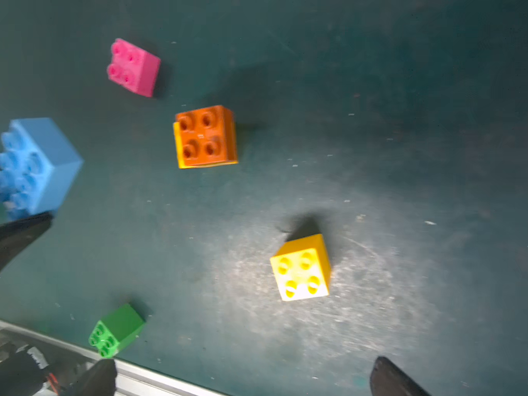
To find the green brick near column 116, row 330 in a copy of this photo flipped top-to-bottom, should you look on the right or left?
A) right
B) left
B
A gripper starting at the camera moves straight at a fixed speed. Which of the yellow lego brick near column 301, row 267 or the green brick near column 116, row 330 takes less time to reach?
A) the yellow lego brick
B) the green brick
A
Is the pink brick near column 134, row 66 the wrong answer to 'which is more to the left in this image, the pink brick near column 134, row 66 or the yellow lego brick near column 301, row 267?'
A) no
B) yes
A
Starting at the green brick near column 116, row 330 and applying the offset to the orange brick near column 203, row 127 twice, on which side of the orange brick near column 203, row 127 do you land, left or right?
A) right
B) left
A
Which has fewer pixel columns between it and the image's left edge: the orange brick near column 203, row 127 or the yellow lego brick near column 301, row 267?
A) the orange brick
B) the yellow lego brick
A
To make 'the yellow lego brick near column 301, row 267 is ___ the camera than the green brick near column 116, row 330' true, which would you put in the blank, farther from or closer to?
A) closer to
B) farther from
A
